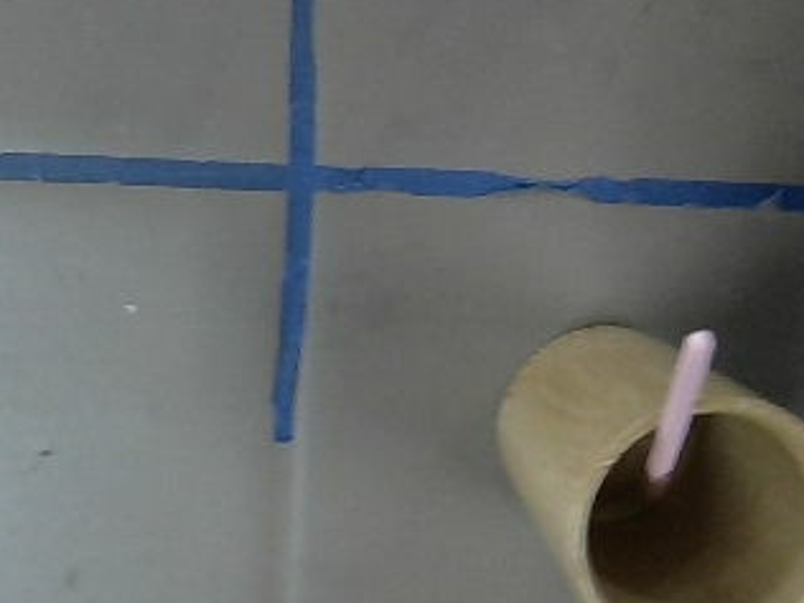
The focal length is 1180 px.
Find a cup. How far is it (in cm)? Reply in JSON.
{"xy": [703, 573], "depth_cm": 39.8}
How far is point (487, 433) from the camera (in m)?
0.46
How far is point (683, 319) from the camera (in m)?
0.45
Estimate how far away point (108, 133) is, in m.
0.43
